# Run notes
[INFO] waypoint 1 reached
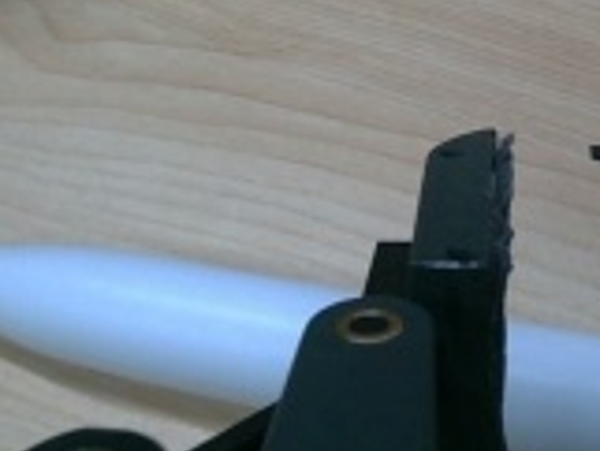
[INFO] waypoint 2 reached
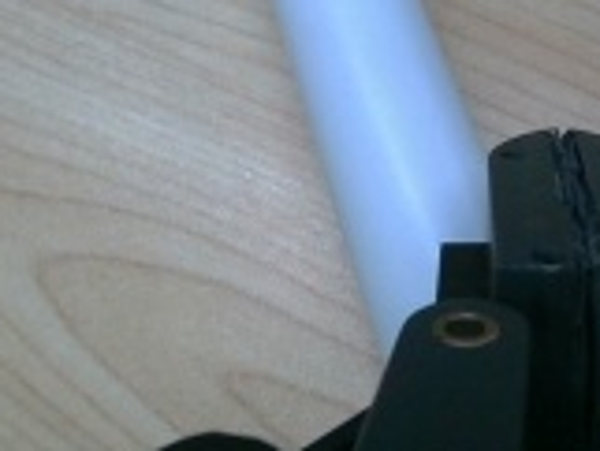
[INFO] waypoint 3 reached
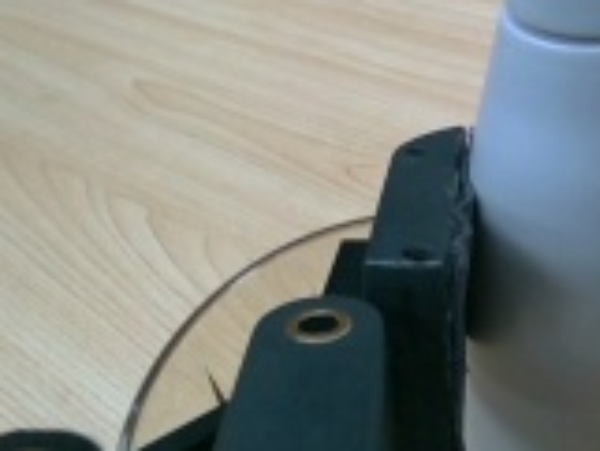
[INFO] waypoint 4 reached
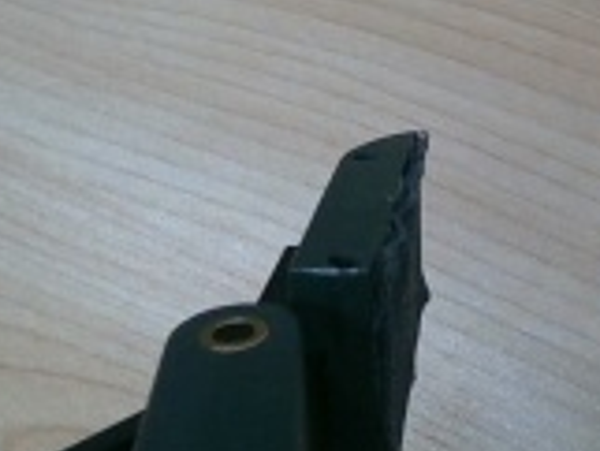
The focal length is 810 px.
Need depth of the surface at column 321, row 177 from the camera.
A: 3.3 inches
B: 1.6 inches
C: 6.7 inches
C
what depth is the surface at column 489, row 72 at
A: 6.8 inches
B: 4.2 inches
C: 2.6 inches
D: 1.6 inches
A
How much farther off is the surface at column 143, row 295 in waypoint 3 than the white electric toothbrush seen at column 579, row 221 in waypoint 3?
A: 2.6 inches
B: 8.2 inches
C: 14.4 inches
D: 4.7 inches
B
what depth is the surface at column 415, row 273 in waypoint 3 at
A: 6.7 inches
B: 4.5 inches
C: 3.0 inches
C
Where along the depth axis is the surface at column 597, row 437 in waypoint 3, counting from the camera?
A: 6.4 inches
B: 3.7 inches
B
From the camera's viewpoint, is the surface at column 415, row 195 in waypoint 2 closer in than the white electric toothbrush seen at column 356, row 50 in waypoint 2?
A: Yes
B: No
A
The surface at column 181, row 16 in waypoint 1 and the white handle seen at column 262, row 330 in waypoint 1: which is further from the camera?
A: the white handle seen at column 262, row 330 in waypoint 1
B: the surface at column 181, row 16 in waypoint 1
B
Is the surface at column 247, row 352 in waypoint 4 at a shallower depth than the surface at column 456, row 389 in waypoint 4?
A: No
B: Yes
B
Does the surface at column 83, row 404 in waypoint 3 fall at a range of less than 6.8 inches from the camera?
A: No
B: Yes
A
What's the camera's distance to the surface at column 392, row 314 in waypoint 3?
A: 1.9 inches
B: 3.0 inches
B
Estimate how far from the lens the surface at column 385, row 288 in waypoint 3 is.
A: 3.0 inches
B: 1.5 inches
A
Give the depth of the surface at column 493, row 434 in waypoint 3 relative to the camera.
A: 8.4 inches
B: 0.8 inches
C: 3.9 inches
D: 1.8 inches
C
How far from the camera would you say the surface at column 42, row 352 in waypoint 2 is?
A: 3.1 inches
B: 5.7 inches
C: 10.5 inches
B
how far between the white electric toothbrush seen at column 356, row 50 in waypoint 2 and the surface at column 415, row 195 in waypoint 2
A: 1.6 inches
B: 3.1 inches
A
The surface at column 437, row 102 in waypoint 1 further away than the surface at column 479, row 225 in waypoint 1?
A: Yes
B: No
A
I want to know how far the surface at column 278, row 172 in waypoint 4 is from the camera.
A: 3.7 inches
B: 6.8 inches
B
